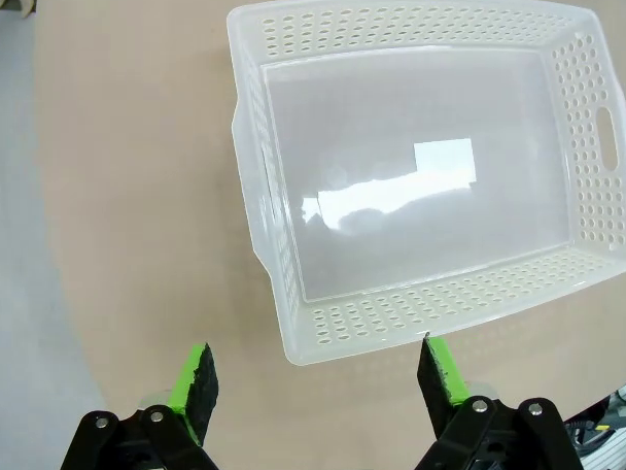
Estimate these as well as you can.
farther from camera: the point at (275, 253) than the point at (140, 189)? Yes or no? No
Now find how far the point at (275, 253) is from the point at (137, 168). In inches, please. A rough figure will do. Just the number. 6
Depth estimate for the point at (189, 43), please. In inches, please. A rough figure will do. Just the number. 10
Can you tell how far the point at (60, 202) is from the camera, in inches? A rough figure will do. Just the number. 10
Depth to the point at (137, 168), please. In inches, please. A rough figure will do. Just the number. 10
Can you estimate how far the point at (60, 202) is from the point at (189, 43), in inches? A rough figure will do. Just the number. 7
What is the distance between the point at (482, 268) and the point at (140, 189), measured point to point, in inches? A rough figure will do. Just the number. 11
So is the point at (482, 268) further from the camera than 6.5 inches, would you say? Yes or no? Yes
